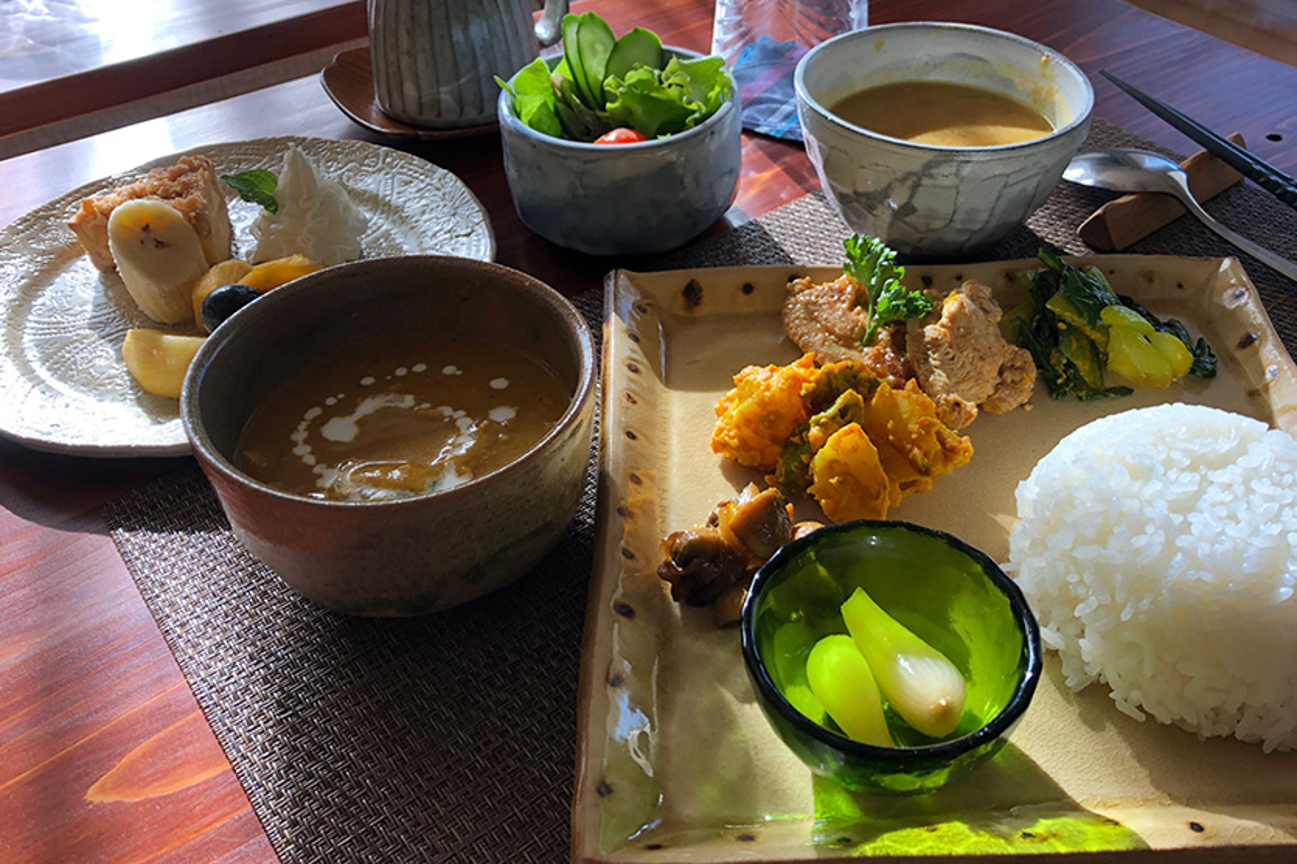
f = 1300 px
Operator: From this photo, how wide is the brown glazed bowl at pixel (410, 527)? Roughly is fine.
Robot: 0.11 m
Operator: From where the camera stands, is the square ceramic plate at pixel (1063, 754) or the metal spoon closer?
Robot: the square ceramic plate
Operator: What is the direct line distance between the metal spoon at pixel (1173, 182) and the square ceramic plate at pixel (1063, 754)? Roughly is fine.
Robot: 0.30 m
